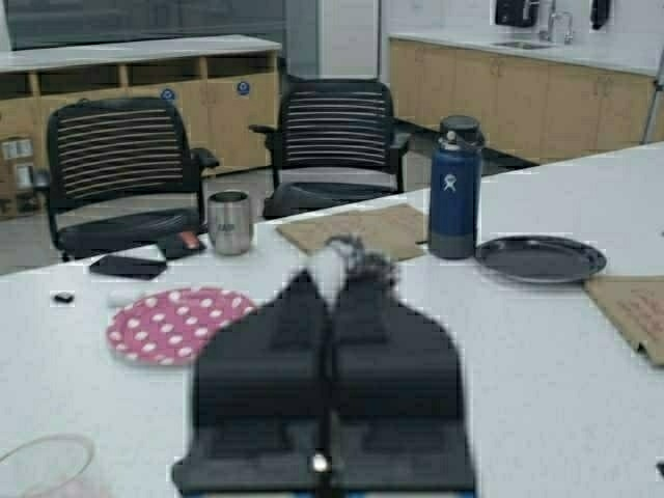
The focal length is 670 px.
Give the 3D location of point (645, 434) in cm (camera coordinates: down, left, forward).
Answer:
(21.8, -31.3, 72.1)

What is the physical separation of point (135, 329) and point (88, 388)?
13.5 centimetres

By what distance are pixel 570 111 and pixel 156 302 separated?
3.001 metres

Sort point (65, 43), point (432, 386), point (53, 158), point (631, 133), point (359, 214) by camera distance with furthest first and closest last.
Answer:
point (65, 43)
point (631, 133)
point (53, 158)
point (359, 214)
point (432, 386)

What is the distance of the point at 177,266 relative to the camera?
1143 millimetres

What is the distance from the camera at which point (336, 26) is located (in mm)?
5151

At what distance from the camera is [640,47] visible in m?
3.570

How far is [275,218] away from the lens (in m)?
2.288

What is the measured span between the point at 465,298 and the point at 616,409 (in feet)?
0.989

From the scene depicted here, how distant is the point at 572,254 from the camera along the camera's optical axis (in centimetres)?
112.3

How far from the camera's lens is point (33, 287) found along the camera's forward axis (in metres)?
1.087

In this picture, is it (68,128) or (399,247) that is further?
(68,128)

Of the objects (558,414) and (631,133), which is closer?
(558,414)

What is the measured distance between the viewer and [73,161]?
203.5 cm

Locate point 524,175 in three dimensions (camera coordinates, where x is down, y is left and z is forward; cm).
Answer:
(-13.1, -38.6, 154.2)

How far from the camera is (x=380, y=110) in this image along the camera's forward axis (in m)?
2.179

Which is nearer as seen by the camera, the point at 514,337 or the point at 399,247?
the point at 514,337

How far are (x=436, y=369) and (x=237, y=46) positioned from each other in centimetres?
404.1

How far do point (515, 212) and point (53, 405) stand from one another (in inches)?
35.25

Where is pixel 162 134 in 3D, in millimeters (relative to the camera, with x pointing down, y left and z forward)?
(-300, 589, 2039)

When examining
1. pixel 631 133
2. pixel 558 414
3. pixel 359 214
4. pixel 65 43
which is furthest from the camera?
pixel 65 43

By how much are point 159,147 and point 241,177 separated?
222.3cm

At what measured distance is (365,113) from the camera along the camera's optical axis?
2.180 metres
